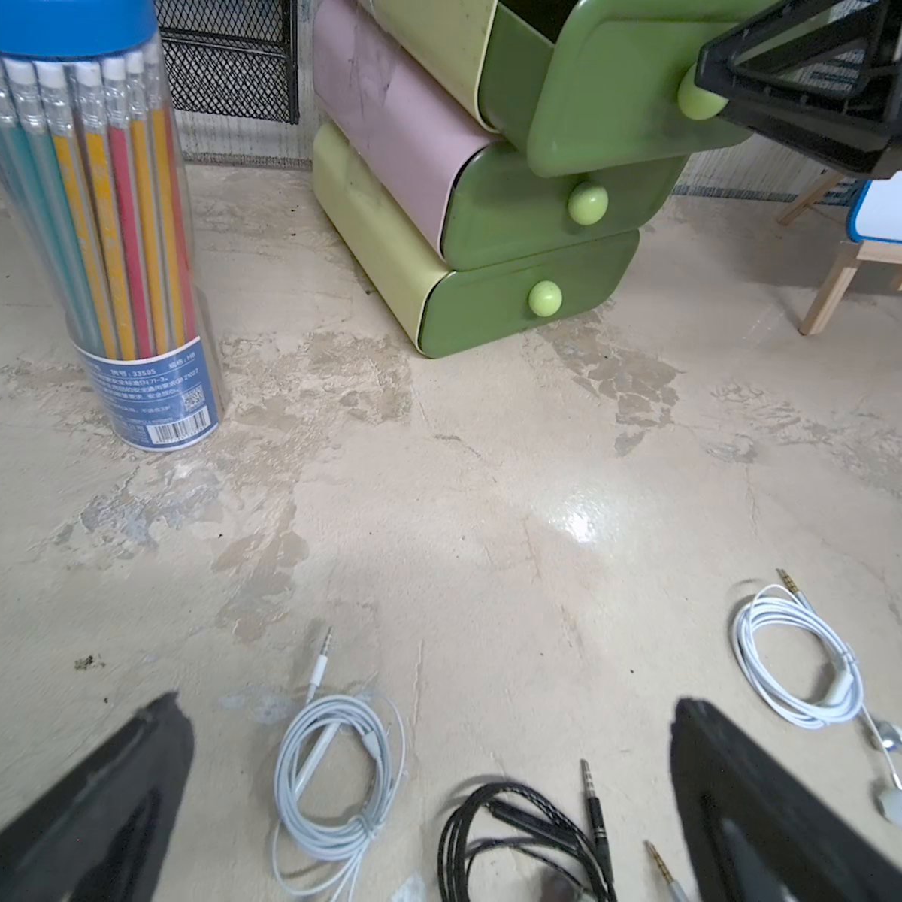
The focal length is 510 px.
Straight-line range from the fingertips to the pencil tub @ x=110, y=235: 20.3 cm.
